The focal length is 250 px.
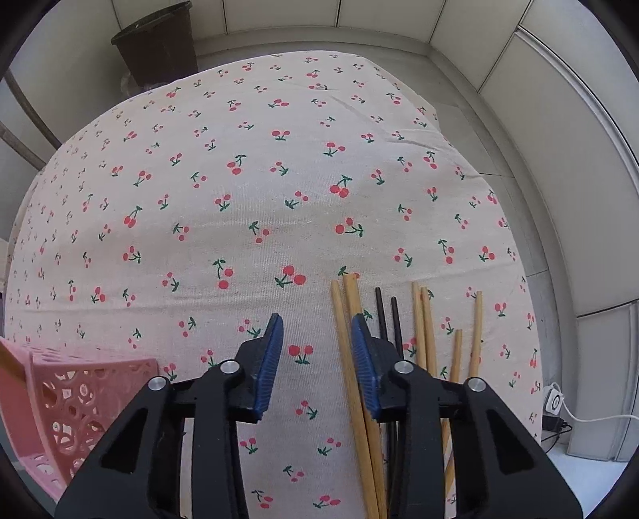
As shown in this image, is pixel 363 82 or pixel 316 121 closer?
pixel 316 121

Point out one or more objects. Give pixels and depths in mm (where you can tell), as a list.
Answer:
- cherry-print worktop (279, 191): 154 mm
- pink basket (60, 407)

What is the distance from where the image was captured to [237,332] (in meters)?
0.133

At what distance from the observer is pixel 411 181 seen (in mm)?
168

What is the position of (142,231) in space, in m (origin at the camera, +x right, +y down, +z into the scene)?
(-0.124, -0.020, 0.139)

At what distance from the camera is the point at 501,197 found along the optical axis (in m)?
0.519

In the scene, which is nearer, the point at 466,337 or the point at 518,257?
the point at 466,337

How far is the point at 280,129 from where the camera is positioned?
0.172 metres

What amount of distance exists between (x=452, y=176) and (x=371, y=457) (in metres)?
0.218

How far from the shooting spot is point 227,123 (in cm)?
17.2

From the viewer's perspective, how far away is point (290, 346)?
0.133 m

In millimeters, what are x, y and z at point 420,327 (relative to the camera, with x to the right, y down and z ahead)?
(62, 41, 140)

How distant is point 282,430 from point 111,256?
169 millimetres

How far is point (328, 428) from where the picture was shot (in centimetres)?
12.0

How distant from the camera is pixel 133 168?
0.504ft

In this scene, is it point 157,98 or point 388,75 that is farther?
point 388,75

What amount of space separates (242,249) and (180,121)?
5.81 inches

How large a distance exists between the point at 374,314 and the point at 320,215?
0.069 metres
